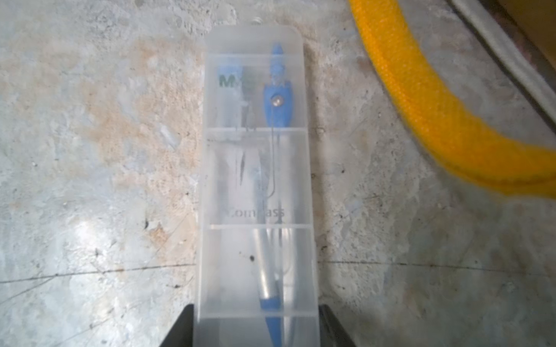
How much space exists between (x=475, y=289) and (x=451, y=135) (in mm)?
64

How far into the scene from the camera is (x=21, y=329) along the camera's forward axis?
87 millimetres

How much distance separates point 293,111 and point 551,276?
0.13 m

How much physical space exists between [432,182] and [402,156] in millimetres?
17

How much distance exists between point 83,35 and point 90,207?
0.271 ft

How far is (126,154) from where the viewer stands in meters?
0.11

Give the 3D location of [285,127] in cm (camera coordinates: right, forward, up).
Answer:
(0.3, 10.8, 1.8)

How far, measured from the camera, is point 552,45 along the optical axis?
0.454ft

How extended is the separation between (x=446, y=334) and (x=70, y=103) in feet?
0.61

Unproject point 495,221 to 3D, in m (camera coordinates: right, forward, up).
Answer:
(0.095, 0.124, -0.020)

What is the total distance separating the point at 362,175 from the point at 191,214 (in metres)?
0.08

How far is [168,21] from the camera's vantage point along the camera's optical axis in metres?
0.13

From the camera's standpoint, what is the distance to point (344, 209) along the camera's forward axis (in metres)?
0.12

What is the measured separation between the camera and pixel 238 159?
10.2 centimetres

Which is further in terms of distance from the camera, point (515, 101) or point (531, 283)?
point (515, 101)

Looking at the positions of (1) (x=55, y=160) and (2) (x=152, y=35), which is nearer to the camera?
(1) (x=55, y=160)

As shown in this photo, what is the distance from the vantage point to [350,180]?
12.0 cm

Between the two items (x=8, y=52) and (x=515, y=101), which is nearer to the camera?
(x=8, y=52)

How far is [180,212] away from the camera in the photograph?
10.6 centimetres

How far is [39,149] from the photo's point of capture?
104mm

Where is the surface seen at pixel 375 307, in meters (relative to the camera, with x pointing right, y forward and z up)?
(0.039, 0.108, -0.051)
